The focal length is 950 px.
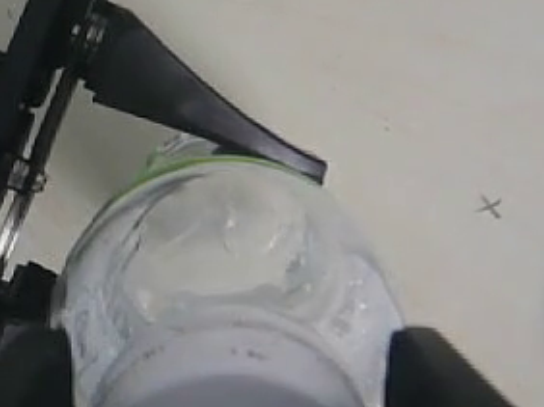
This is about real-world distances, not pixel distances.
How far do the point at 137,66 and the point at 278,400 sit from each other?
0.17 m

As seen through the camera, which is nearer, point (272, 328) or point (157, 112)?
point (272, 328)

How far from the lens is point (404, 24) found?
0.35m

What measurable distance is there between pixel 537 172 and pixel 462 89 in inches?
1.52

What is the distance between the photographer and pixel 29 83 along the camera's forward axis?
239mm

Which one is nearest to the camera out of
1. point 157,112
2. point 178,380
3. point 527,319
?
point 178,380

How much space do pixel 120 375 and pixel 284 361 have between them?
0.058 ft

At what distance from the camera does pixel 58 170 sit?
37.1 centimetres

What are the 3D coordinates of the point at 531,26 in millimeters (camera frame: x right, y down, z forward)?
(91, -63, 338)

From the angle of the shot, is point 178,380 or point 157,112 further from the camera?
point 157,112

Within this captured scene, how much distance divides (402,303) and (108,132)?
5.07 inches

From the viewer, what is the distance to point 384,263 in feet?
1.12

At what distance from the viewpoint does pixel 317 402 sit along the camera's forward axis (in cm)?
9.9

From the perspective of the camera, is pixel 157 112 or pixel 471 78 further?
pixel 471 78

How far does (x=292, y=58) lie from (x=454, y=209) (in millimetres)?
81

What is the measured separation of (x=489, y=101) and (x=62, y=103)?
0.16 m

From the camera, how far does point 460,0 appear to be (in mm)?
343

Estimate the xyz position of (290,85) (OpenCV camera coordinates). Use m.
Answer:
(0.007, -0.044, 0.355)

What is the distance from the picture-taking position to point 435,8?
34.5 cm

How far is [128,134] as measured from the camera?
0.37 meters

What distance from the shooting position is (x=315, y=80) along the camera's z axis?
1.158ft

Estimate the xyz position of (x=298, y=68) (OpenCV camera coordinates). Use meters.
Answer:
(0.010, -0.051, 0.355)

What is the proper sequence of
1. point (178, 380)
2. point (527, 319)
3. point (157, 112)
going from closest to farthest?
1. point (178, 380)
2. point (157, 112)
3. point (527, 319)
